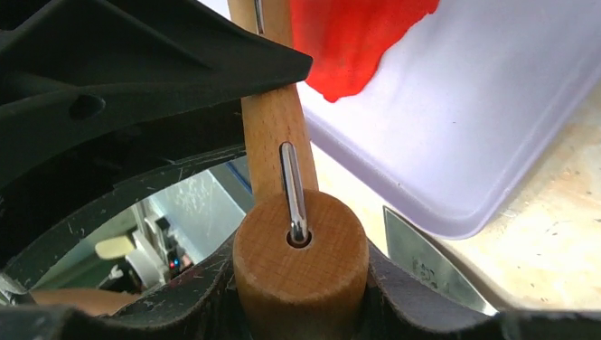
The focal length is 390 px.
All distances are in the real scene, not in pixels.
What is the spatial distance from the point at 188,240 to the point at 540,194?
72.4 centimetres

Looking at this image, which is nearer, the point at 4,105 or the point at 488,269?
the point at 4,105

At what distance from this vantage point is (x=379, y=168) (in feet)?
0.879

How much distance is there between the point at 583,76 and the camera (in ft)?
0.490

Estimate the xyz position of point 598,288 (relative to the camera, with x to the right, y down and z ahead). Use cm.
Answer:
(15.0, 5.9, 18.9)

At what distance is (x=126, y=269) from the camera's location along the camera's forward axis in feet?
3.658

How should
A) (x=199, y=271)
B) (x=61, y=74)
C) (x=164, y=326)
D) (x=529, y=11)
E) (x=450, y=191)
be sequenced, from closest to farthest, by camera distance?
(x=164, y=326) < (x=199, y=271) < (x=61, y=74) < (x=529, y=11) < (x=450, y=191)

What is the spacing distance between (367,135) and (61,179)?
0.585 feet

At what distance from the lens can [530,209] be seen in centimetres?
19.7

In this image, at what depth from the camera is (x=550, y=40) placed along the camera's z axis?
0.151 metres

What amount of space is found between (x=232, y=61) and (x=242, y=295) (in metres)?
0.087

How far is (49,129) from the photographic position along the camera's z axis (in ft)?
0.346

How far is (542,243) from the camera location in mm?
201

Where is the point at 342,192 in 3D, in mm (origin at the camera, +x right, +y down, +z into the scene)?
(34, 18, 319)

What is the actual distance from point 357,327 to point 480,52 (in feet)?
0.448

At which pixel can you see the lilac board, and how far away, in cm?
[507, 93], 17.5 cm

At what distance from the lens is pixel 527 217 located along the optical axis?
0.656 feet

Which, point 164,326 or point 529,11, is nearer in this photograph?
point 164,326
